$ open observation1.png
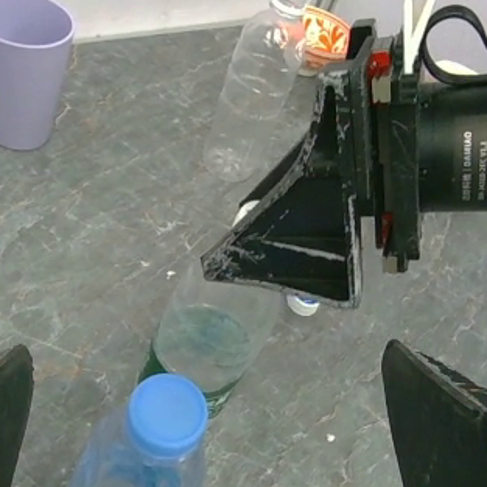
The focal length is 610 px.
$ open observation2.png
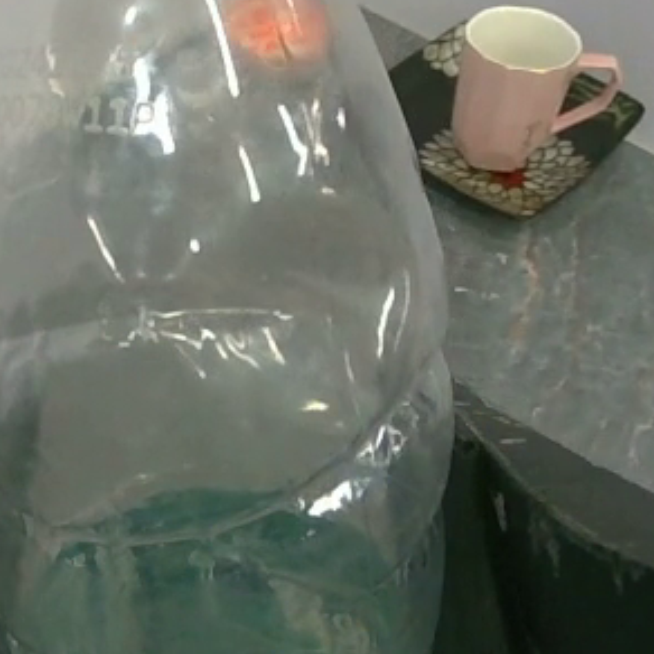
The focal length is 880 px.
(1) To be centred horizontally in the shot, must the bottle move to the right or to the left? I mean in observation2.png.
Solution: Right.
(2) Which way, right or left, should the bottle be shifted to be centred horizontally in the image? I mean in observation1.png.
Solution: Right.
